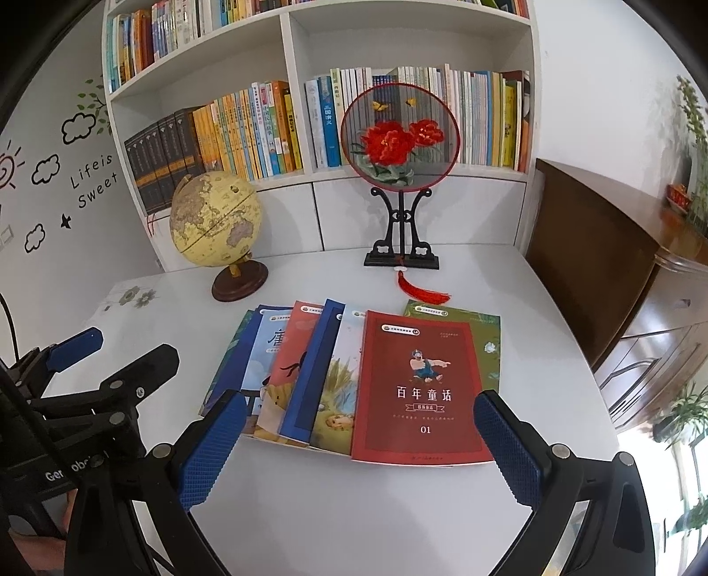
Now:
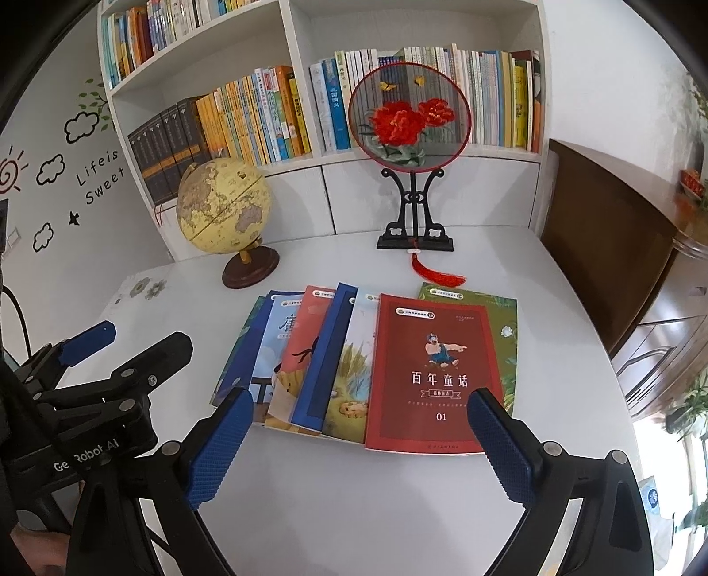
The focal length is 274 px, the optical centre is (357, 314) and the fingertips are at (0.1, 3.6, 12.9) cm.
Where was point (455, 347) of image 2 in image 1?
[439, 363]
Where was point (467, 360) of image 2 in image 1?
[450, 375]
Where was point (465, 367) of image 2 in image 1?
[449, 382]
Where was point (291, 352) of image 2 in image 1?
[279, 366]
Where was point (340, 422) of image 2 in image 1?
[327, 434]
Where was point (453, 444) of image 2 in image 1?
[437, 455]
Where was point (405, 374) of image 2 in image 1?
[390, 388]
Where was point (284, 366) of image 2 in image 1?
[273, 379]
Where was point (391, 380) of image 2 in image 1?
[376, 394]
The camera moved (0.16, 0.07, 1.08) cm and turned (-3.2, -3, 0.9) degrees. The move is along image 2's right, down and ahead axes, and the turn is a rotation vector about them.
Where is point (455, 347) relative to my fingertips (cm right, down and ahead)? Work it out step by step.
In image 1: (439, 363)
Lens distortion: small
Corrected for the turn = (439, 363) rotated by (3.2, 3, -0.9) degrees = (455, 347)
Shift in x = 455 - 455 = 0 px, too small to triangulate
Depth ≈ 35.6 cm
Right of the camera ≈ 13.5 cm
Down from the camera ≈ 4.5 cm
From the fingertips = (right, down, depth) - fingertips = (13.5, 4.5, 35.6) - (0.1, 3.6, 12.9) = (13.4, 0.9, 22.7) cm
Is that point where the fingertips would close? no
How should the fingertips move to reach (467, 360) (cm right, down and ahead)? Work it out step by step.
In image 1: (450, 375)
Lens distortion: small
Corrected for the turn = (450, 375) rotated by (3.2, 3, -0.9) degrees = (466, 359)
Shift in x = 466 - 467 = -1 px, too small to triangulate
Depth ≈ 34.1 cm
Right of the camera ≈ 14.6 cm
Down from the camera ≈ 6.1 cm
From the fingertips = (right, down, depth) - fingertips = (14.6, 6.1, 34.1) - (0.1, 3.6, 12.9) = (14.5, 2.5, 21.2) cm
Is that point where the fingertips would close? no
